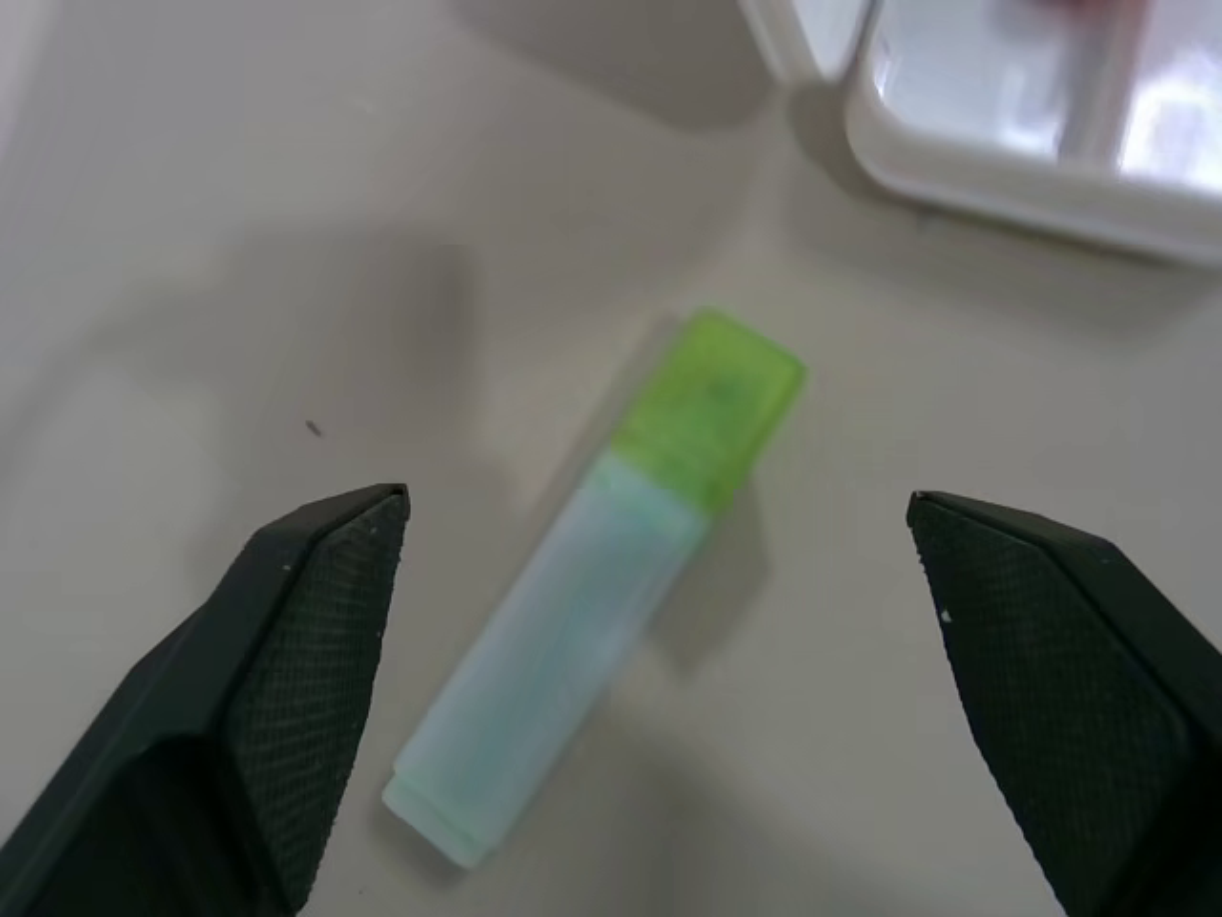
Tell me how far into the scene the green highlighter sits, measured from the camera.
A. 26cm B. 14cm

B

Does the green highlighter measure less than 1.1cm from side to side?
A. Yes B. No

B

